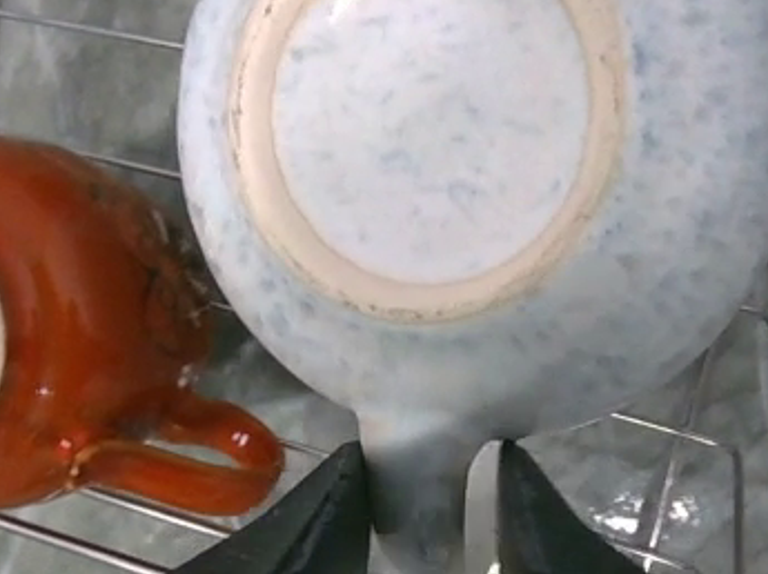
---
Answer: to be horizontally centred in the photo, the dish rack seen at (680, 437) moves left.
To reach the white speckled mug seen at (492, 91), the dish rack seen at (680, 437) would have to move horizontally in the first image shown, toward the left.
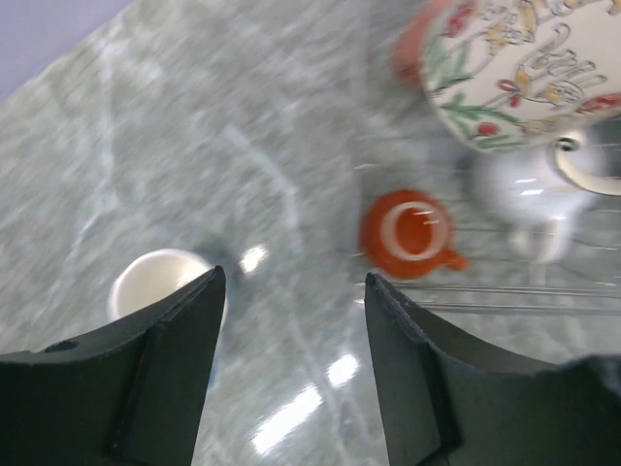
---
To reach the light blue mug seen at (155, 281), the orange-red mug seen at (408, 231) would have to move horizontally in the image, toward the left.
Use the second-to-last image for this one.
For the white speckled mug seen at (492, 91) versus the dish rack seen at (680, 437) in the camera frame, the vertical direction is up.
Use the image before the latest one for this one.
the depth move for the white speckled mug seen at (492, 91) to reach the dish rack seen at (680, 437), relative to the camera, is farther
